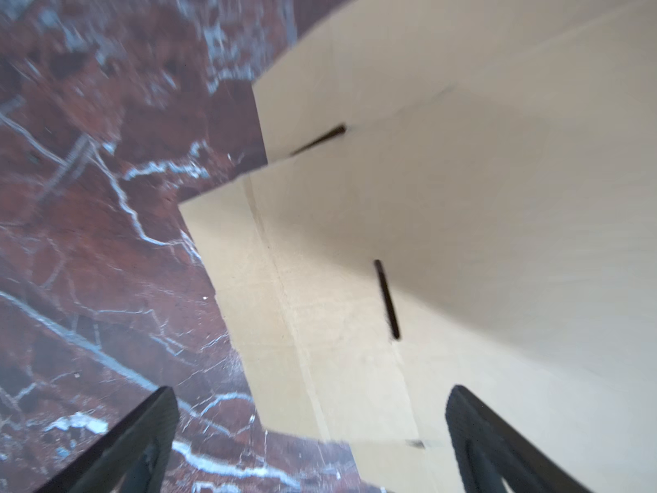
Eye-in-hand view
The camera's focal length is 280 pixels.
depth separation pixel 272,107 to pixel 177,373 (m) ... 0.030
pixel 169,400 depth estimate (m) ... 0.088
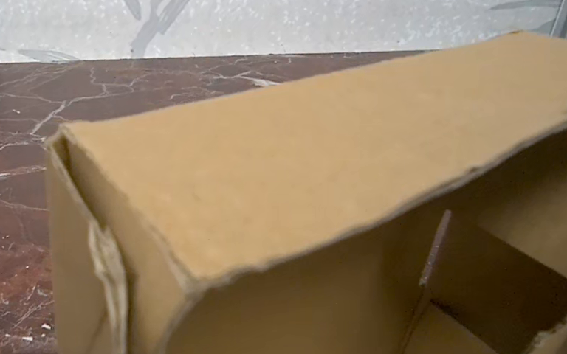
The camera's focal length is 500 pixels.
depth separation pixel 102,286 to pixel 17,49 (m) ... 0.527
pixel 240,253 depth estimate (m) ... 0.066
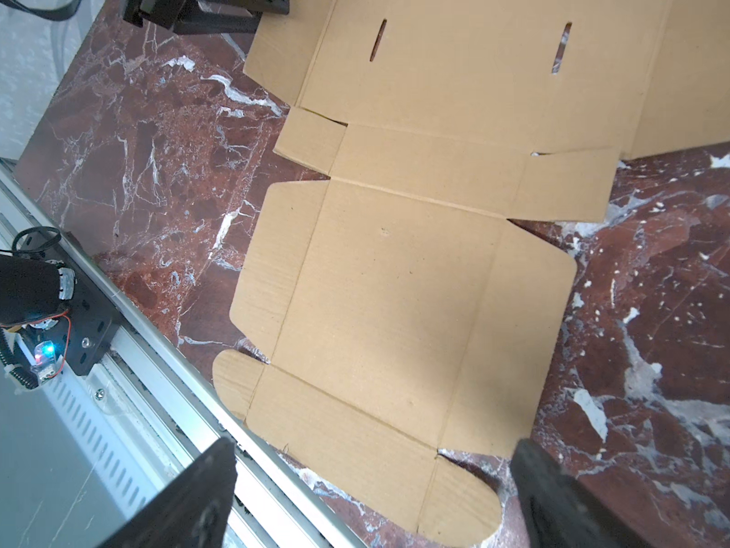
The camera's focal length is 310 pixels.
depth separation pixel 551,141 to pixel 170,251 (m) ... 0.103
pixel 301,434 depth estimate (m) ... 0.233
